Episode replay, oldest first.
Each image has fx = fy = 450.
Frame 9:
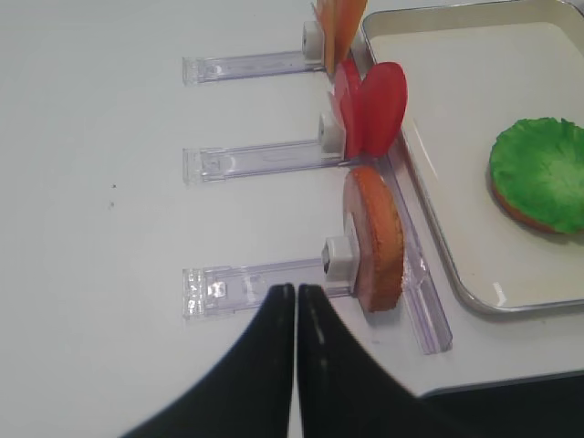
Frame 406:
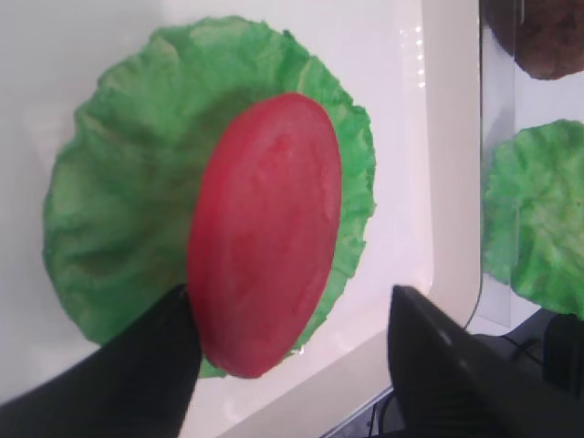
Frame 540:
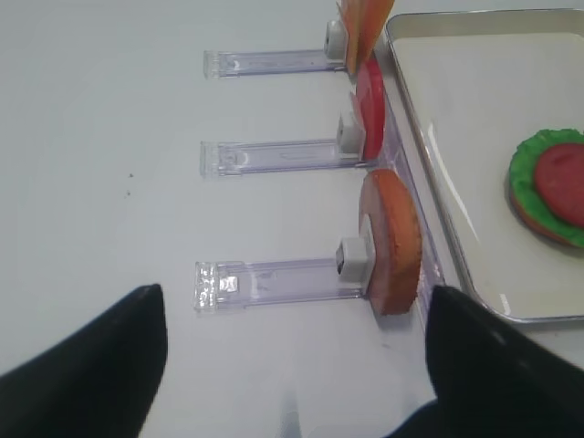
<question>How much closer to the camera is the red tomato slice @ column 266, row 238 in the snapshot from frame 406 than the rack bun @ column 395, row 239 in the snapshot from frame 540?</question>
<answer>141 mm</answer>
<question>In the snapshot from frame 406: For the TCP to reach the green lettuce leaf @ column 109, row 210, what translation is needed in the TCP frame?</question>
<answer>left by 53 mm; up by 21 mm; forward by 15 mm</answer>
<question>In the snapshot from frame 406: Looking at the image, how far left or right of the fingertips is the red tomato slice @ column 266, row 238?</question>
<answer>left by 8 mm</answer>
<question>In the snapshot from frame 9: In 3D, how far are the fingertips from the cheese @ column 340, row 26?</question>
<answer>371 mm</answer>
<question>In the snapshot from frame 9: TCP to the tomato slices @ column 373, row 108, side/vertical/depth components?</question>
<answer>right by 69 mm; up by 3 mm; forward by 278 mm</answer>
